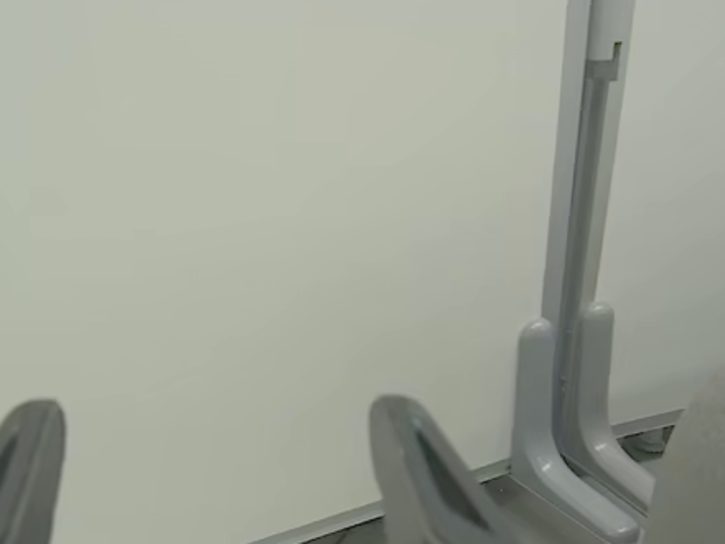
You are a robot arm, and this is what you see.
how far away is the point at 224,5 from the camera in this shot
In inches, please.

The depth of the point at 224,5 is 24.0 in.

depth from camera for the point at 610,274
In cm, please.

From where the picture was taken, the point at 610,274 is about 89.3 cm away.

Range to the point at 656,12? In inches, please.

The z-distance from the camera to the point at 656,12 is 31.9 in.

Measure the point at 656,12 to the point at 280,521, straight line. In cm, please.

As the crow flies, the point at 656,12 to the point at 280,521 is 59.5 cm.

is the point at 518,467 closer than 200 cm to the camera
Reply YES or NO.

YES

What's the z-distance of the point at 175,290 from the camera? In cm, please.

The point at 175,290 lies at roughly 65.0 cm from the camera.

